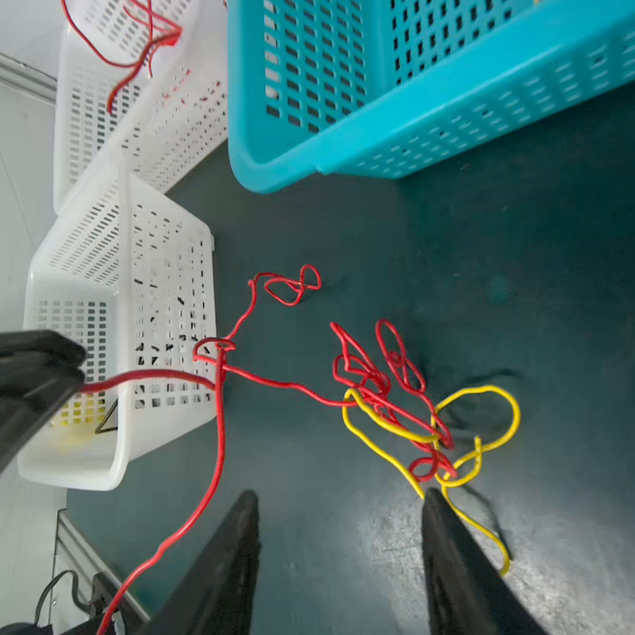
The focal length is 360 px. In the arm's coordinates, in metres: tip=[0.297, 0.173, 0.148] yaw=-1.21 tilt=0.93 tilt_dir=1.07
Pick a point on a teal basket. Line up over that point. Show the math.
Teal basket: pixel (358, 120)
Where the gripper would land: (494, 443)
Error right in the picture ≈ -0.005 m
Error up in the picture ≈ 0.122 m
Picture right, in the arm's axes = (cos(yaw), sin(yaw)) = (cos(-1.21), sin(-1.21)) = (0.353, -0.936)
Picture up, in the arm's axes = (-sin(yaw), cos(yaw)) = (0.936, 0.353)
Move = error right · picture right + error up · picture up = -0.005 · (0.353, -0.936) + 0.122 · (0.936, 0.353) = (0.112, 0.048) m
Target = tip + move = (0.297, 0.173) + (0.112, 0.048) = (0.409, 0.221) m
Distance to move = √(0.112² + 0.048²) = 0.122 m
Already lined up (within 0.02 m)? 0.122 ≥ 0.02, so no
